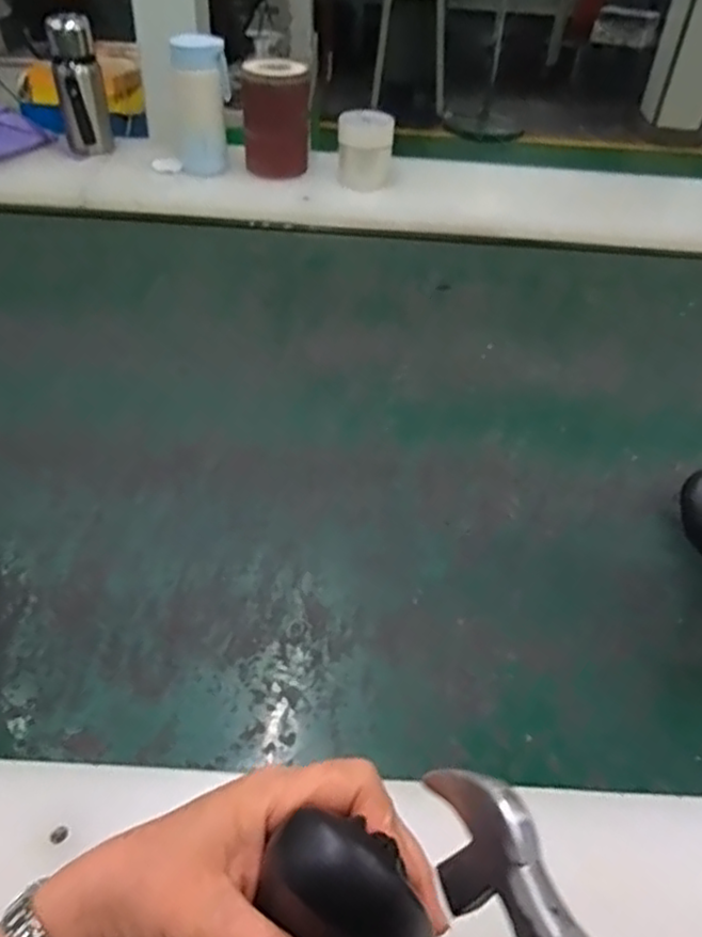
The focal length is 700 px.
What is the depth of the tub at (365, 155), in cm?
111.8
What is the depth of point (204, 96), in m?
1.009
